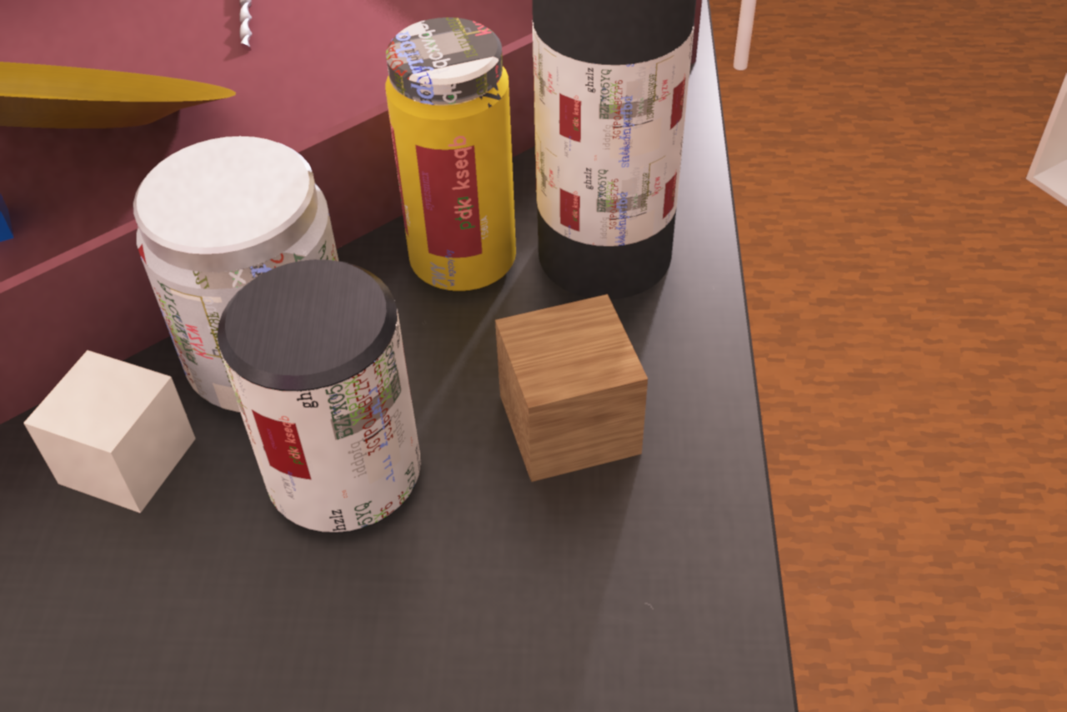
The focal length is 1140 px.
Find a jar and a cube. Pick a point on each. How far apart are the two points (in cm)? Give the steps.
Jar: pixel (223, 238), depth ≈ 49.6 cm
Cube: pixel (571, 387), depth ≈ 51.0 cm
Gap across the image ≈ 16.5 cm
Depth gap = 51.0 − 49.6 = 1.4 cm
Total distance = √(gap across the image² + depth gap²) = √(16.5² + 1.4²) = 16.6 cm
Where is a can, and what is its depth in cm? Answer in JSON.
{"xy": [323, 392], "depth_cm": 45.0}
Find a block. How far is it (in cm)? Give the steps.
Pixel: (112, 430)
Edges: (56, 386), (170, 472)
Size in pixels = √((170 − 56)² + (472 − 386)²) = 143 px
Real size ≈ 6.5 cm
Depth = focal length × real size / size in pixels = 1140 × 6.5 / 143 = 51.8 cm
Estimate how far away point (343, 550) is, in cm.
52.1
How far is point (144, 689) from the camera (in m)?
0.478
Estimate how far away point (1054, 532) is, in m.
1.595
